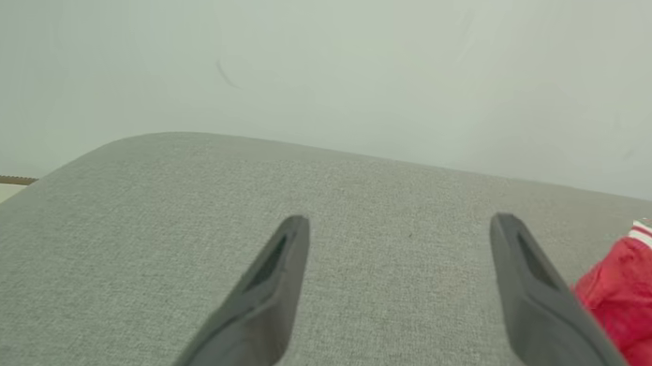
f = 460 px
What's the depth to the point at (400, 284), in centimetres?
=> 26.8 cm
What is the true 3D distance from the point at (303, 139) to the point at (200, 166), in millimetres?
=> 244 mm
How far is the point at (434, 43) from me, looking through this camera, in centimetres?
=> 56.3 cm
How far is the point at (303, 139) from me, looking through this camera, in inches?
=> 25.2 in
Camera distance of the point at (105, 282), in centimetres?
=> 27.0 cm
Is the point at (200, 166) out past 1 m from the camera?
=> no
